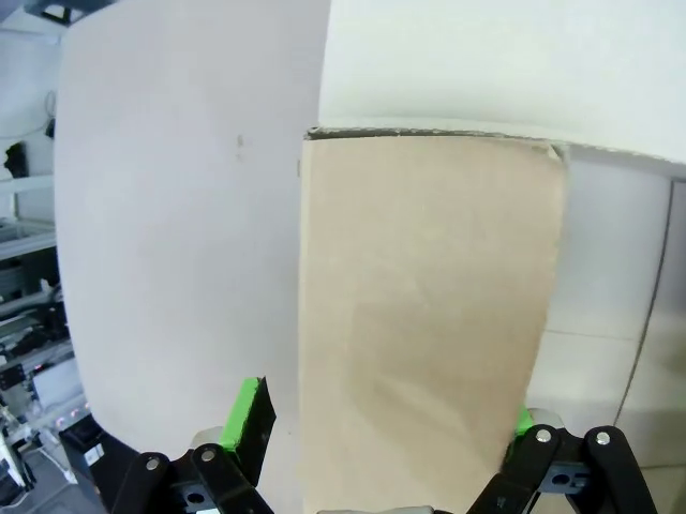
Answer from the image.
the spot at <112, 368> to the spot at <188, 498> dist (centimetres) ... 44.6
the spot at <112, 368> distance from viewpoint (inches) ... 17.3
